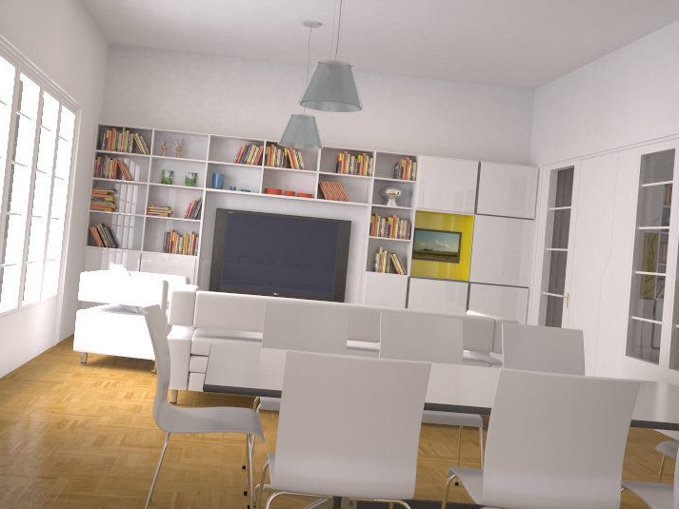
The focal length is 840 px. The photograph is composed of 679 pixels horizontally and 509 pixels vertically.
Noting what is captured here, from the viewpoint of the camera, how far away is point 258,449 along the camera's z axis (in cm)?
518

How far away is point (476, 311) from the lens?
707cm

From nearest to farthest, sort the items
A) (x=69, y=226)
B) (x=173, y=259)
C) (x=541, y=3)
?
(x=541, y=3) → (x=69, y=226) → (x=173, y=259)

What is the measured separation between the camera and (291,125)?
27.2 feet

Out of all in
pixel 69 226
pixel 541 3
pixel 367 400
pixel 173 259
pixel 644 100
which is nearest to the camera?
pixel 367 400

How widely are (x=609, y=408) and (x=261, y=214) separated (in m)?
7.64

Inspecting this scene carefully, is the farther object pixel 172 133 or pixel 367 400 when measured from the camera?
pixel 172 133

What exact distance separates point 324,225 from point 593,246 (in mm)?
3189

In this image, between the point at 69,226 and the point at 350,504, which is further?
the point at 69,226

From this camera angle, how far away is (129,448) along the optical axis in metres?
4.87

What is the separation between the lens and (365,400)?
9.11ft

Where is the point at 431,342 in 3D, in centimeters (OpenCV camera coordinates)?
(52, 50, 485)

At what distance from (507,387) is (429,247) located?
7794 millimetres

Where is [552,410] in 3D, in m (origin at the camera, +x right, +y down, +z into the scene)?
(0.70, 0.51, 2.85)

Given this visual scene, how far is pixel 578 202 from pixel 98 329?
204 inches

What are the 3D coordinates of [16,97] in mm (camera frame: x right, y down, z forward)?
(-2419, -1176, 6136)

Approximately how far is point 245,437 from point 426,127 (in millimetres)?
6127

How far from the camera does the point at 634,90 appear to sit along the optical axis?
8.13 m

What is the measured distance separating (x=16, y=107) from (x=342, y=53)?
4421mm

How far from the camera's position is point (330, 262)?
10358mm

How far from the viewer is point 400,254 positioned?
415 inches

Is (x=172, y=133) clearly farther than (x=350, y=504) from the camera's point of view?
Yes

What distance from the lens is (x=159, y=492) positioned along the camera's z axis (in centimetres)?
413
